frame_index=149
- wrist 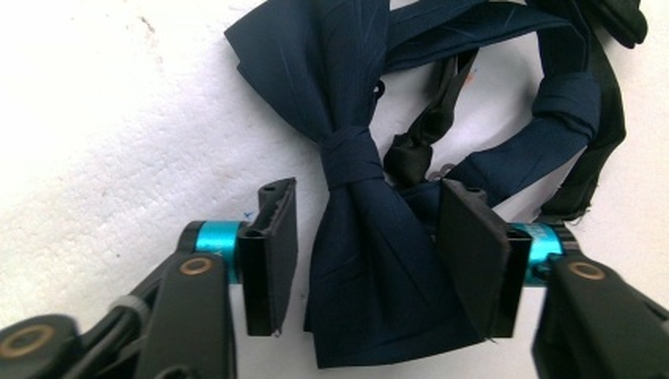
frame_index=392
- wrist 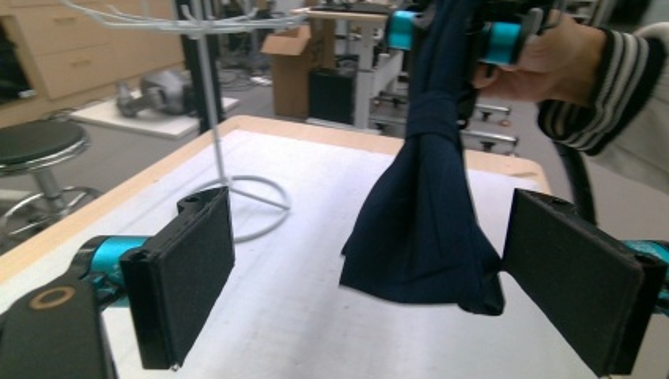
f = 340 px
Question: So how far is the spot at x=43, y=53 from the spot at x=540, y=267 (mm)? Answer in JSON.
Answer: {"result_mm": 2966}

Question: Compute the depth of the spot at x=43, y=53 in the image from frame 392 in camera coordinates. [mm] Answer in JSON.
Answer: {"result_mm": 2170}

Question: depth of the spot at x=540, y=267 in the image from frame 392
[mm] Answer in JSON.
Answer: {"result_mm": 83}

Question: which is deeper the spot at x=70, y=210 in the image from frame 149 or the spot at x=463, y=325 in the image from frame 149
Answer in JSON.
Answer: {"result": "spot at x=70, y=210 in the image from frame 149"}

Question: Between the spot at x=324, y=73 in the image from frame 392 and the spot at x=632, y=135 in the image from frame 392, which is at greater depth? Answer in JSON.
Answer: {"result": "spot at x=324, y=73 in the image from frame 392"}

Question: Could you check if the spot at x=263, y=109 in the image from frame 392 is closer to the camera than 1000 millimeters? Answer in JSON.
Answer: {"result": false}

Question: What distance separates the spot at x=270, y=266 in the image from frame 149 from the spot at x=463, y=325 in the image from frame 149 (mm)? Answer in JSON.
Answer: {"result_mm": 52}

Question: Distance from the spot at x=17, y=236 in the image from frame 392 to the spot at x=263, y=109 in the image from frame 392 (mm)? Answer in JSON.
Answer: {"result_mm": 1646}

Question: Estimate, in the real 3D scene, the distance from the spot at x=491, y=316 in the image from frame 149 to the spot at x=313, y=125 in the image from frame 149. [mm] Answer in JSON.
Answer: {"result_mm": 62}

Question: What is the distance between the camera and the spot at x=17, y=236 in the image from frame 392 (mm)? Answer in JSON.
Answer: {"result_mm": 1187}

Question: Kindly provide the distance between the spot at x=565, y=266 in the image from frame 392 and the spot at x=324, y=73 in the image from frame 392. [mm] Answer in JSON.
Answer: {"result_mm": 2183}

